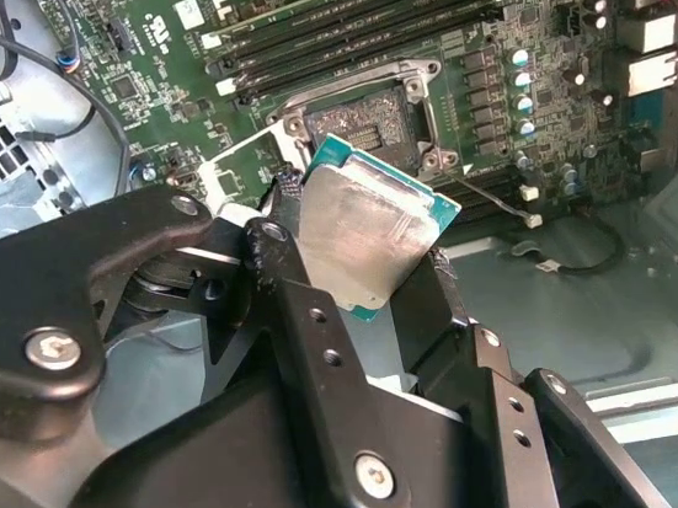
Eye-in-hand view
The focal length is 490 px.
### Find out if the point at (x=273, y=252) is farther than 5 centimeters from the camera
Yes

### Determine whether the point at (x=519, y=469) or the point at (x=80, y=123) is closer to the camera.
point at (x=519, y=469)

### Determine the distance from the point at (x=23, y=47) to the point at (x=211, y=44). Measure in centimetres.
10.0

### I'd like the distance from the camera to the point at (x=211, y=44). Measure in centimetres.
24.5

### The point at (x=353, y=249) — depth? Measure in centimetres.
14.8

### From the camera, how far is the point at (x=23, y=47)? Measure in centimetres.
24.9

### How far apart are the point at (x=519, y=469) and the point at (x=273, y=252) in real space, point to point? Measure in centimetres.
6.2

